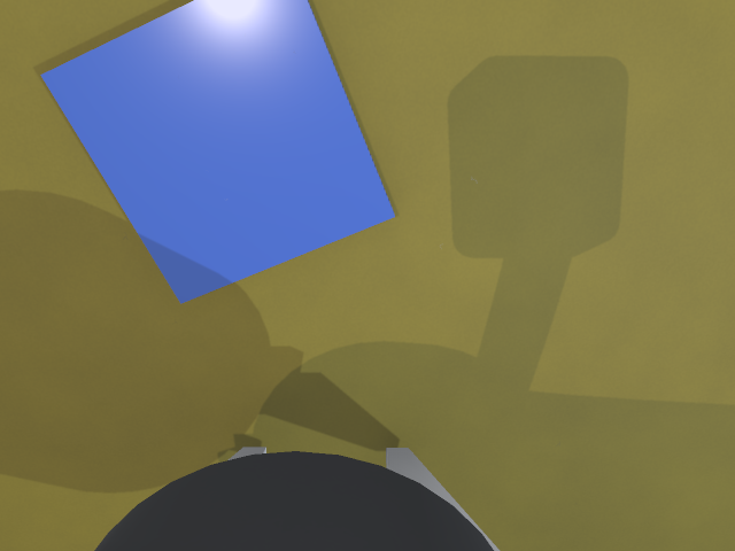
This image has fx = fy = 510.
**Question:** How much does the wrist need to advance for the fingertips to be even with pixel (728, 537)?
**Answer:** 0.016 metres

**Question:** How far forward is pixel (113, 481), measured from the fingertips along where the gripper points?
**Answer:** 0.006 metres

**Question:** which way to nudge the arm for the tile at (224, 139), left or right
a: right
b: left
**Answer:** b

